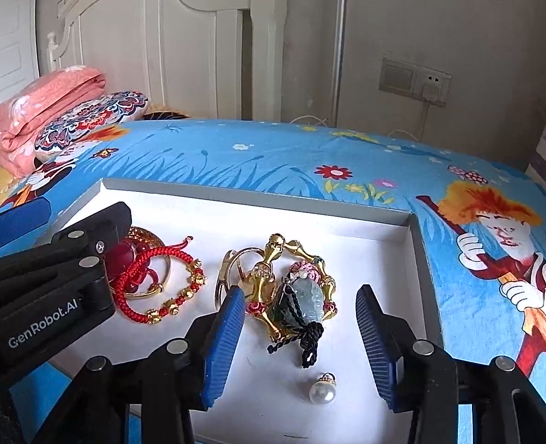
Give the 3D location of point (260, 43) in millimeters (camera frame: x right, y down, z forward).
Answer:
(-43, -456, 625)

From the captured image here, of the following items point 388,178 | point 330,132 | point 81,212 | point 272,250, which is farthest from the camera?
point 330,132

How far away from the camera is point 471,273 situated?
18.8 centimetres

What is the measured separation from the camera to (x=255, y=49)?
64.1 centimetres

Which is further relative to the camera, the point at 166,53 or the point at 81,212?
the point at 166,53

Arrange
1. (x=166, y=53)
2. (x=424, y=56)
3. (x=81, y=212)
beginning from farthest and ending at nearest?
(x=166, y=53)
(x=424, y=56)
(x=81, y=212)

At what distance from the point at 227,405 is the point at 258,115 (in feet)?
2.440

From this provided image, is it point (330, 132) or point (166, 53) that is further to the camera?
point (166, 53)

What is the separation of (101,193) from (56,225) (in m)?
0.062

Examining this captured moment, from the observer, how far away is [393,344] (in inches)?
2.89

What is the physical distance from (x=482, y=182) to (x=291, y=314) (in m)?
0.332

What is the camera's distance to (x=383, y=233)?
0.209 metres

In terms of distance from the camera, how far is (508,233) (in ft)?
0.733

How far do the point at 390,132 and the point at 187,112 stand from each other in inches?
25.48

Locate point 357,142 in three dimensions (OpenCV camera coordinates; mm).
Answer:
(115, -110, 371)

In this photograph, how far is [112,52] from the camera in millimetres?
876

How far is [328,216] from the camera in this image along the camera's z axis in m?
0.214

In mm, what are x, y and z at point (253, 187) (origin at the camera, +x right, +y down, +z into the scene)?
(-20, -34, 286)

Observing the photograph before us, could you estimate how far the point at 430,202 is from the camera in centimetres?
26.5

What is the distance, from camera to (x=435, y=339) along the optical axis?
0.121m

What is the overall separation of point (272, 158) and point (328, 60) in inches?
18.87

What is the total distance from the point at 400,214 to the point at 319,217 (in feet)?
0.206

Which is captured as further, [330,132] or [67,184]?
[330,132]
